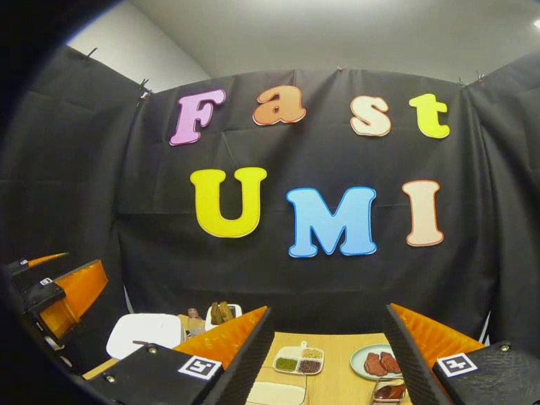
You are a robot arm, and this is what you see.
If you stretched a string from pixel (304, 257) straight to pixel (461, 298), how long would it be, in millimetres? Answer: That's roughly 738 millimetres.
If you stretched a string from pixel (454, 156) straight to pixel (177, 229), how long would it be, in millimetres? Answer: That's roughly 1313 millimetres.
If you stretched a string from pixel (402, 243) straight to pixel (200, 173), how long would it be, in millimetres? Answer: That's roughly 916 millimetres.
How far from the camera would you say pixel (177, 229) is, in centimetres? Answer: Maybe 95.8 centimetres.
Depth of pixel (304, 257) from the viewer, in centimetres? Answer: About 86.4 centimetres from the camera.
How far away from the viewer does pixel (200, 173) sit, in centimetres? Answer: Looks like 97.1 centimetres.
